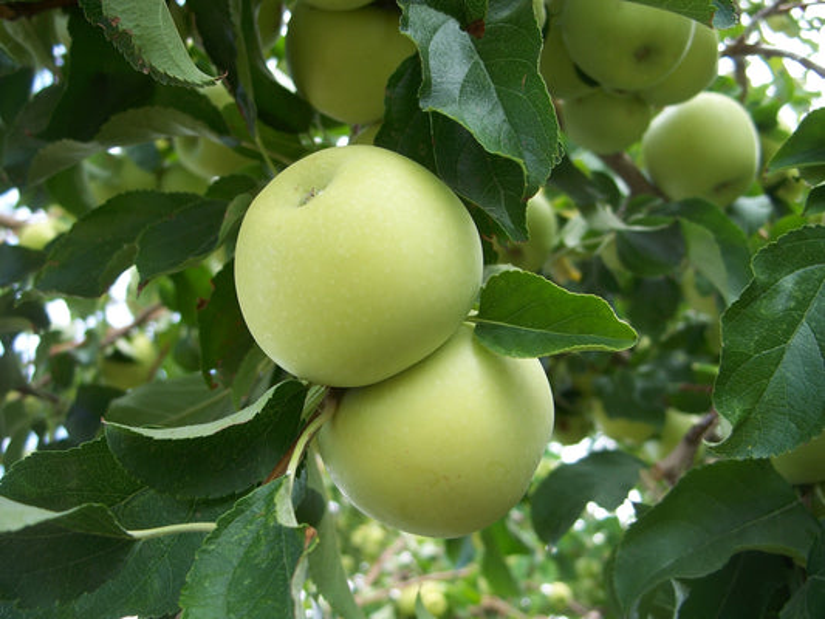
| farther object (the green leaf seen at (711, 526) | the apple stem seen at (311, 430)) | The green leaf. |
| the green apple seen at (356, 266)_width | 6.9 cm. |
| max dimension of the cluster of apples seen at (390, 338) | 11.7 cm. |
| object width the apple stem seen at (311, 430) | 0.3 cm. |
